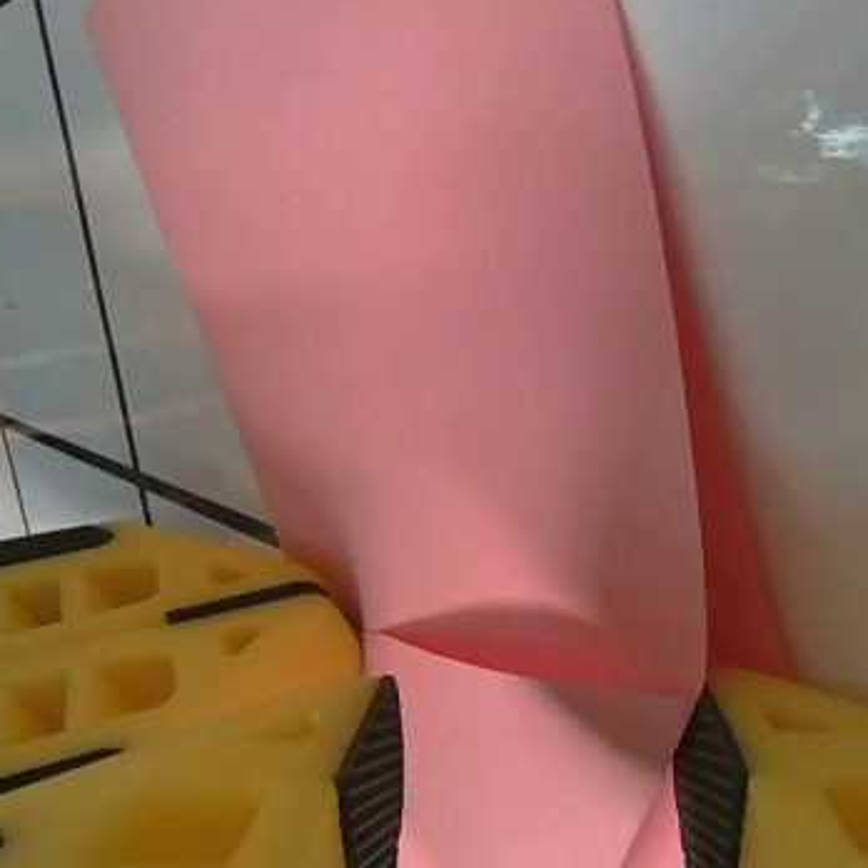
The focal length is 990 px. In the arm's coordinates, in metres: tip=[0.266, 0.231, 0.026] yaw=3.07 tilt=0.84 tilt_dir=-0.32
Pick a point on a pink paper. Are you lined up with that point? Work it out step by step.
Pink paper: at (355, 31)
Spot straight below the gripper: (644, 660)
Gap right in the picture ≈ -0.043 m
Gap up in the picture ≈ 0.065 m
Picture right, in the arm's axes = (cos(yaw), sin(yaw)) = (cos(3.07), sin(3.07)) = (-0.997, 0.072)
Picture up, in the arm's axes = (-sin(yaw), cos(yaw)) = (-0.072, -0.997)
Move = gap right * picture right + gap up * picture up = -0.043 * (-0.997, 0.072) + 0.065 * (-0.072, -0.997) = (0.038, -0.068) m
New position = tip + move = (0.266, 0.231) + (0.038, -0.068) = (0.304, 0.163) m
Length of the move = sqrt(0.038^2 + (-0.068)^2) = 0.078 m
Lined up (within 0.02 m)? 0.078 >= 0.02, so no
